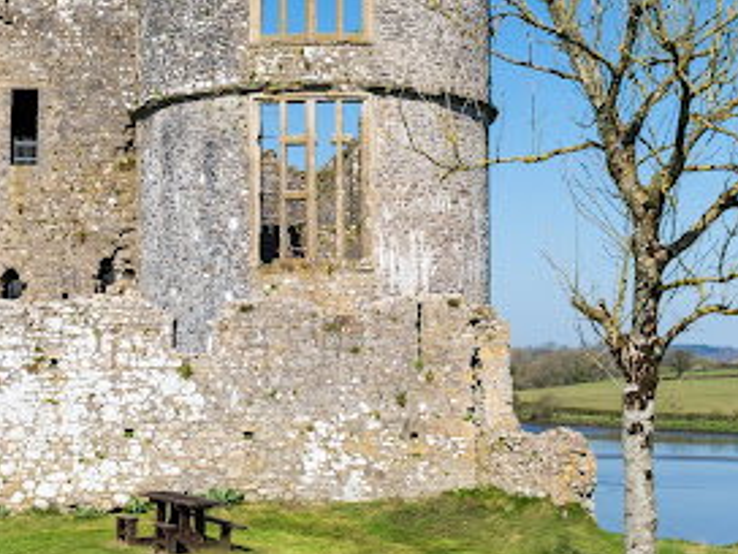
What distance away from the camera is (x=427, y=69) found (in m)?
26.2

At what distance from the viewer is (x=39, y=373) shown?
22.7 metres

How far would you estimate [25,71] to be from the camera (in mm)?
30536

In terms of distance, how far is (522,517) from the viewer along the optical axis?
2151 centimetres

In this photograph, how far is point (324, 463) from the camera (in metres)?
22.7

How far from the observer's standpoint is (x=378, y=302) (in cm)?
2354

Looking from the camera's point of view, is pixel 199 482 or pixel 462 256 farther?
pixel 462 256

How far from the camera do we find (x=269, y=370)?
2295 centimetres

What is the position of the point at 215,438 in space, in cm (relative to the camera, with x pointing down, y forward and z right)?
(271, 2284, -258)

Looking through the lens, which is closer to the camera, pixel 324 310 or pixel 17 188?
pixel 324 310

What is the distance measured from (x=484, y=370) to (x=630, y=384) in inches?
413

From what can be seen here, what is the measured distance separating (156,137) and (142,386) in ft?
20.8

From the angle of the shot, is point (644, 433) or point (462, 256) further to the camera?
point (462, 256)

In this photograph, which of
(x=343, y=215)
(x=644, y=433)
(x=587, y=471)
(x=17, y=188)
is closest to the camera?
(x=644, y=433)

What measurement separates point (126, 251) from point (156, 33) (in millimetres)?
5731

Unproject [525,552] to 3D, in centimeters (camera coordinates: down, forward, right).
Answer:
(397, 1991, 224)

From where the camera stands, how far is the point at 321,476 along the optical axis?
22.7 metres

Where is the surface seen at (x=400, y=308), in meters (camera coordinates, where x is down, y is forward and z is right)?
(0.52, 23.10, 0.52)

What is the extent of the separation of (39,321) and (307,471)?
519 centimetres

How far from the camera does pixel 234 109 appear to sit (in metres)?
25.8

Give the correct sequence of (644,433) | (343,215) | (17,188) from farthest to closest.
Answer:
(17,188), (343,215), (644,433)

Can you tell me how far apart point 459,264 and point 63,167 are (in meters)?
9.65

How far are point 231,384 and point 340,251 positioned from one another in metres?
4.09
